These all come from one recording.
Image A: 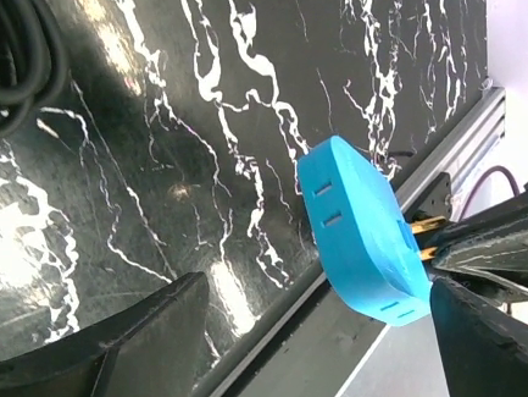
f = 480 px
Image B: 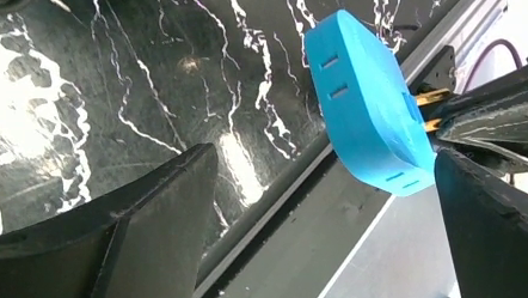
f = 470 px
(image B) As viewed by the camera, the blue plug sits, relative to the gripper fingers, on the right.
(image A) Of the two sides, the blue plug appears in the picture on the right.
